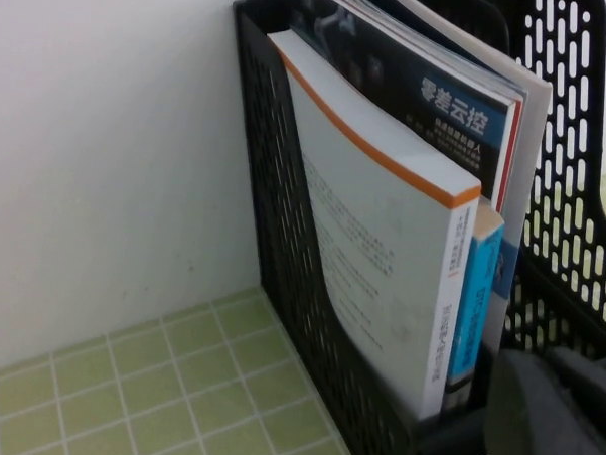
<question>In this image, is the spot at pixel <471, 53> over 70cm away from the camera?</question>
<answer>no</answer>
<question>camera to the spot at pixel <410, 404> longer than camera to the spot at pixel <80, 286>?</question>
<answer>no</answer>
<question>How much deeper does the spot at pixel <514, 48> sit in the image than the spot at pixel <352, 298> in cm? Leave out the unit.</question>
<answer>12.0</answer>
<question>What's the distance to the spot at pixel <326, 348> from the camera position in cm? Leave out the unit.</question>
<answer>46.3</answer>
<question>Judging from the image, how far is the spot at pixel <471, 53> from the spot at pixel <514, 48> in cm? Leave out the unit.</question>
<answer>23.0</answer>
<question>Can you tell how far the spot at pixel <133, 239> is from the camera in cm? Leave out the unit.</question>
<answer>50.5</answer>
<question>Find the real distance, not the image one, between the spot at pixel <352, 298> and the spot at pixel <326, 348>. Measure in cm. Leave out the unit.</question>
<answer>8.6</answer>
